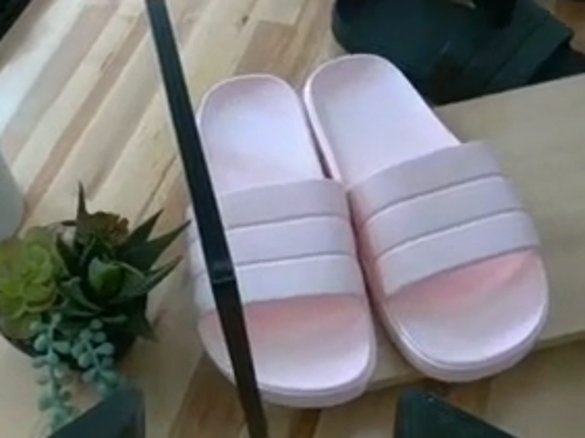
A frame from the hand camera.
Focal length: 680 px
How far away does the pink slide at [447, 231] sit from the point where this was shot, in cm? 37.3cm
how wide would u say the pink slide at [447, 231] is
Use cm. 9.1cm
